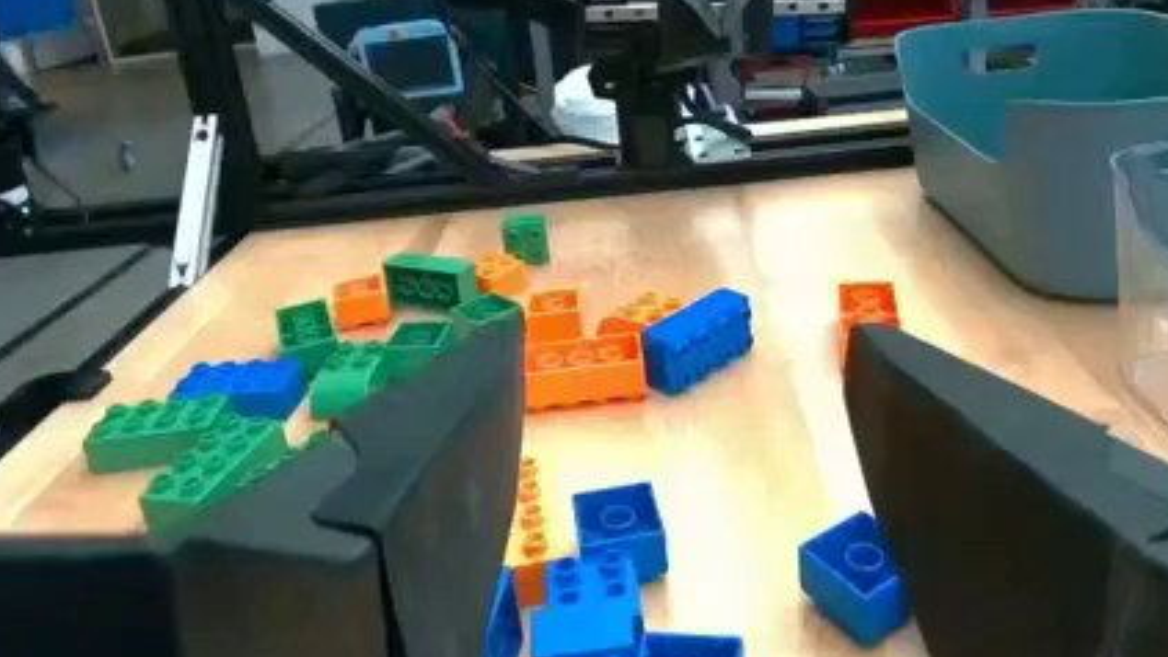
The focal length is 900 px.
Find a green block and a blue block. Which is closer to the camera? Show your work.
Green block: at (144, 432), depth ≈ 44.2 cm
Blue block: at (849, 572), depth ≈ 30.3 cm
Depths: 30.3 < 44.2
Closer to the camera: blue block
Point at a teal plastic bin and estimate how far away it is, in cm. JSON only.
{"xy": [1058, 117], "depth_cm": 45.5}
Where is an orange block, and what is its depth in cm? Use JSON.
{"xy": [360, 296], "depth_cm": 57.0}
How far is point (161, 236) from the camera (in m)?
0.788
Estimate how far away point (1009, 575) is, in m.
0.073
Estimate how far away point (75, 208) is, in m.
0.843
